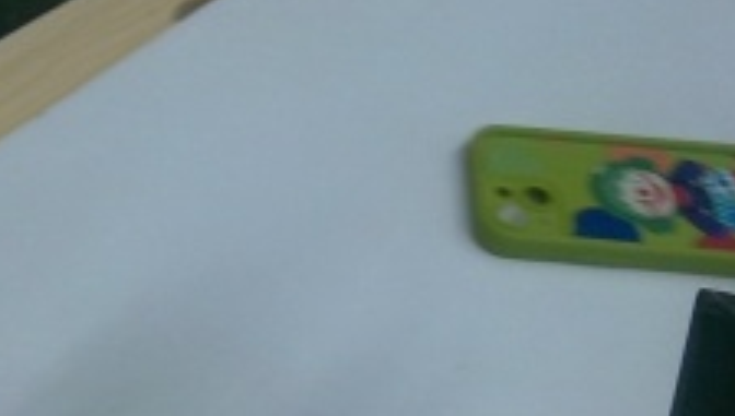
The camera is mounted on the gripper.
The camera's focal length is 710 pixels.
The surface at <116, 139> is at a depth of 13.5 inches.
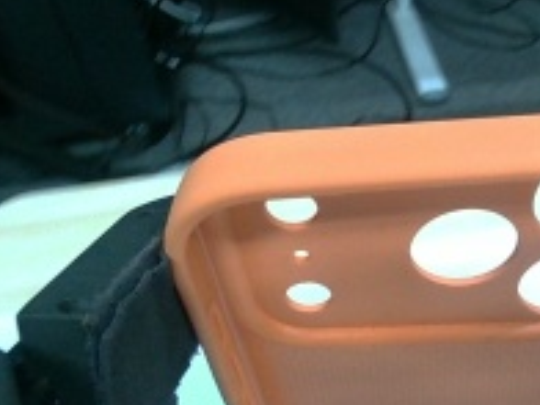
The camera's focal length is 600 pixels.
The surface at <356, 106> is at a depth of 55.8 inches.
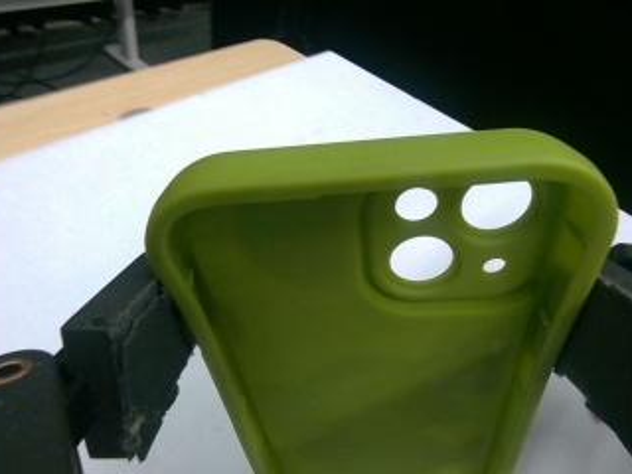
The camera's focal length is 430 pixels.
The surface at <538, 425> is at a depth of 9.2 inches.
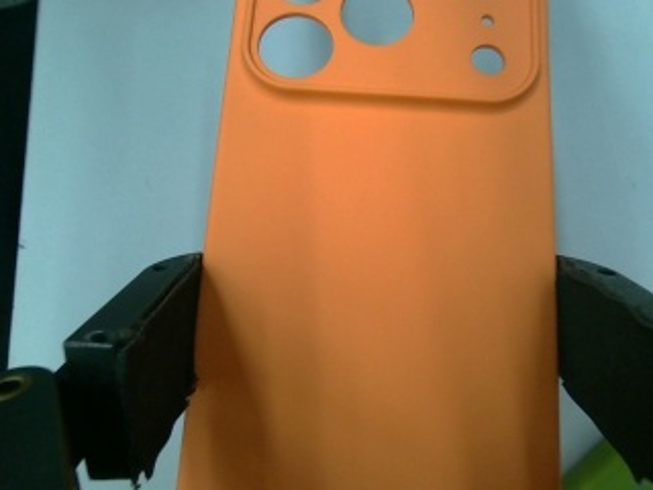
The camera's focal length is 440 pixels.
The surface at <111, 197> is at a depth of 7.4 inches.
